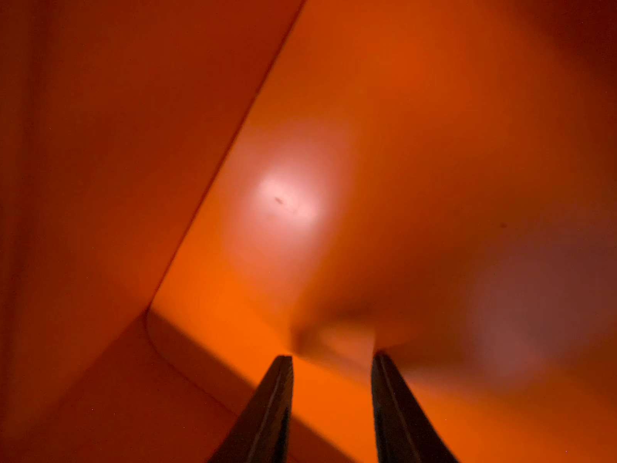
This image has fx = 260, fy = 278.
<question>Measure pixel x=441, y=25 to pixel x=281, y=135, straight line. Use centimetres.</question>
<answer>~4.6 cm</answer>
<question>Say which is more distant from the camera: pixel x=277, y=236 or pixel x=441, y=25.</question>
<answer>Pixel x=277, y=236</answer>
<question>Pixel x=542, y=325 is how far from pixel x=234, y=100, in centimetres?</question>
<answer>~11.1 cm</answer>
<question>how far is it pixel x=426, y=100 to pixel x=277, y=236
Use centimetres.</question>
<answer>~5.7 cm</answer>
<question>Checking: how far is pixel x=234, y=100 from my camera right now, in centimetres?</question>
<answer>~6.7 cm</answer>
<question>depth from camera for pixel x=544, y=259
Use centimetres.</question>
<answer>~7.2 cm</answer>
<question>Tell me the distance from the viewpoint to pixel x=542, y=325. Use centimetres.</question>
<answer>~7.9 cm</answer>
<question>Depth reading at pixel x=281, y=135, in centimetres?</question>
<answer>~7.6 cm</answer>
